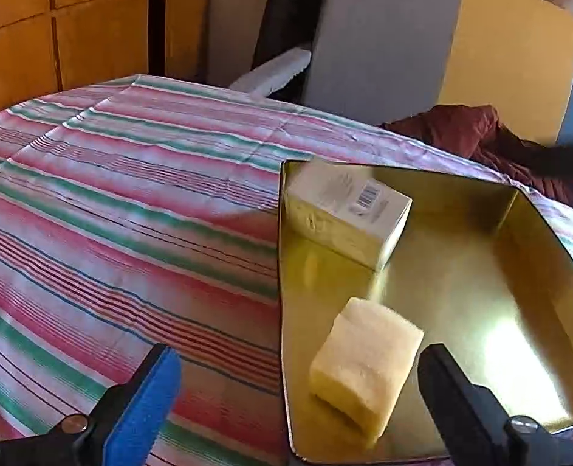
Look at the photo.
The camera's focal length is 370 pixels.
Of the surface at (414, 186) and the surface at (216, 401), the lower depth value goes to the surface at (216, 401).
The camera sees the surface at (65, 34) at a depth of 26.9 inches.
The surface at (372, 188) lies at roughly 12.7 inches from the camera.
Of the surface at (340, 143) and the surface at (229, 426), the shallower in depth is the surface at (229, 426).
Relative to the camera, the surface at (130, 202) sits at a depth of 14.4 inches.
